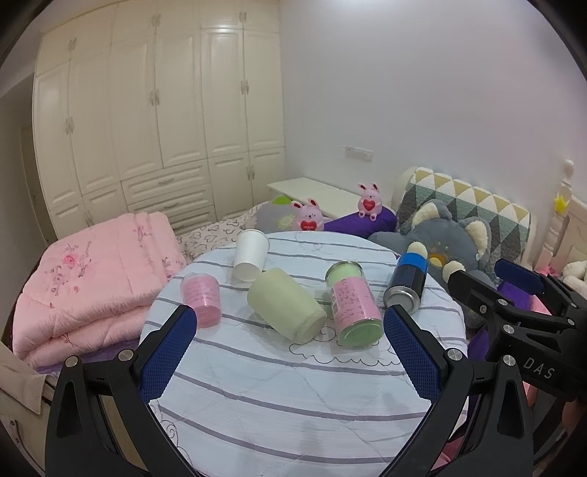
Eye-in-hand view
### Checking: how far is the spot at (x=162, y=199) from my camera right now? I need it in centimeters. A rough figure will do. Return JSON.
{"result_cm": 172}

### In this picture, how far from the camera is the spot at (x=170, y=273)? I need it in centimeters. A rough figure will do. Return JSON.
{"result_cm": 86}

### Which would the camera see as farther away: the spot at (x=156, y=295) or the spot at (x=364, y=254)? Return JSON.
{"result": "spot at (x=156, y=295)"}

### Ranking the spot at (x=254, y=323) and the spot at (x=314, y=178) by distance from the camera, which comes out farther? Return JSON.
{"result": "spot at (x=314, y=178)"}

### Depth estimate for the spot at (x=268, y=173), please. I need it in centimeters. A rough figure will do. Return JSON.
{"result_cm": 218}

